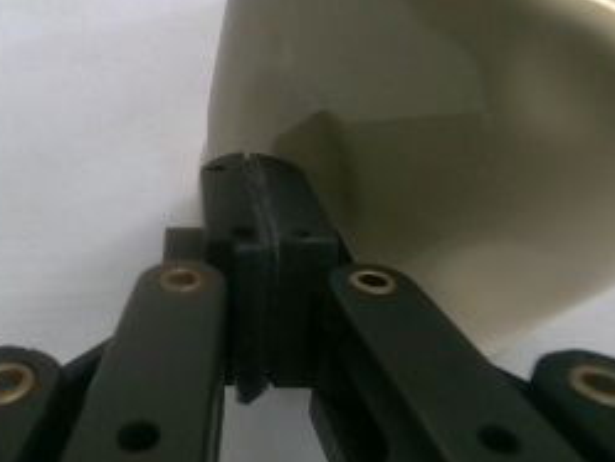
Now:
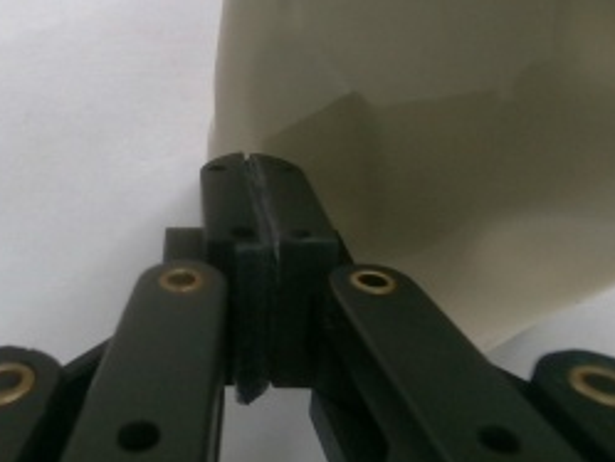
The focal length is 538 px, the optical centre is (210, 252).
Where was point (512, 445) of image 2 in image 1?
on the gripper
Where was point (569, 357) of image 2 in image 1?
on the gripper
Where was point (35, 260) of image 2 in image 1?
hidden
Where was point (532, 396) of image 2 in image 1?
on the gripper
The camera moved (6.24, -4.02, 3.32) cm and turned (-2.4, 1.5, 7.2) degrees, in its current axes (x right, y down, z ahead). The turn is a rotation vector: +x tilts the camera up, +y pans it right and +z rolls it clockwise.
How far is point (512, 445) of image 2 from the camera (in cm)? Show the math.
In image 1: it moves with the camera, so can't triangulate
Depth by eye ≈ 5.5 cm
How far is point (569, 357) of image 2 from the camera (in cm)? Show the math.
In image 1: it moves with the camera, so can't triangulate
Depth by eye ≈ 6.8 cm
